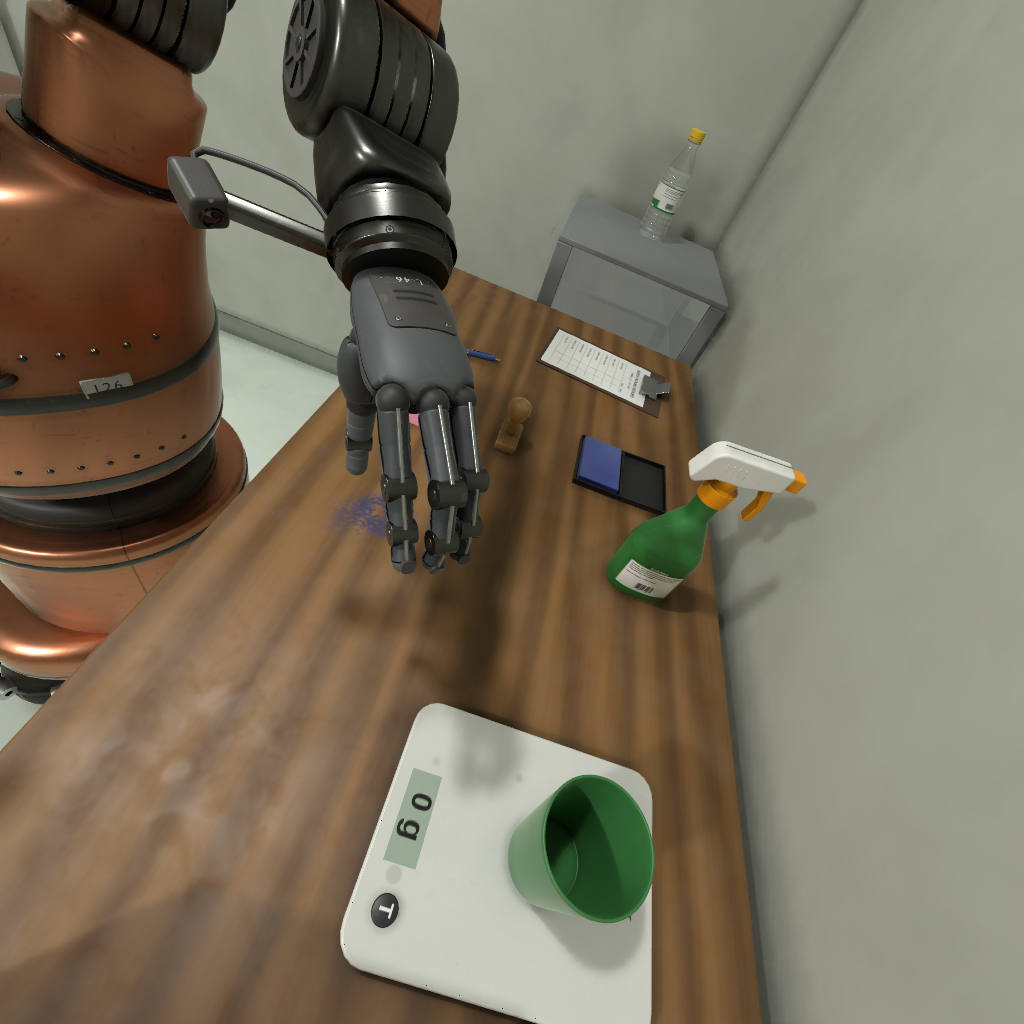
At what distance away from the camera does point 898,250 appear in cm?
55.3

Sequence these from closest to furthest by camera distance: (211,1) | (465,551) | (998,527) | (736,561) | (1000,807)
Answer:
(465,551), (1000,807), (998,527), (211,1), (736,561)

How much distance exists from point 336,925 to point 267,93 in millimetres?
1766

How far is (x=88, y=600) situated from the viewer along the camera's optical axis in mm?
731

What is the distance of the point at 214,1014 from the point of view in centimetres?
27.4

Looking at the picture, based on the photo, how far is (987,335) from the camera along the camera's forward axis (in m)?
0.401

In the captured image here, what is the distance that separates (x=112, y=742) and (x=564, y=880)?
0.346m

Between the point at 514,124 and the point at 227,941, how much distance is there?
1548 millimetres

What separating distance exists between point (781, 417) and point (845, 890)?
0.538m

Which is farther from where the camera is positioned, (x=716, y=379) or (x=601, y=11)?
(x=601, y=11)

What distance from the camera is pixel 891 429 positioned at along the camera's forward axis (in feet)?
1.522

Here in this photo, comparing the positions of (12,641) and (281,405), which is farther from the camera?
(281,405)

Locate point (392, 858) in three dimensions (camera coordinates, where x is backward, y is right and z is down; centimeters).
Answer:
(-32.9, -8.4, 24.4)

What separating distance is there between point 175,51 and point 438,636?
607mm

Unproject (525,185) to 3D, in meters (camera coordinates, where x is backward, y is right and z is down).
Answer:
(-1.270, 0.037, -0.888)

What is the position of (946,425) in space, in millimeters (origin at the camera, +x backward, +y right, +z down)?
(-407, 379, -75)

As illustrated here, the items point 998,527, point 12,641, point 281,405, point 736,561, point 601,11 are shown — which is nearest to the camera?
point 998,527

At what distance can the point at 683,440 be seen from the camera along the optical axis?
2.764 feet

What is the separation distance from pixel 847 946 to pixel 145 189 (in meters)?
0.893

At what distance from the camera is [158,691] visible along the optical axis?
1.202ft

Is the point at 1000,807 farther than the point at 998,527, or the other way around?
the point at 998,527

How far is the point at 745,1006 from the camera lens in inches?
13.78

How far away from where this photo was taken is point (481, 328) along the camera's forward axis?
34.76 inches
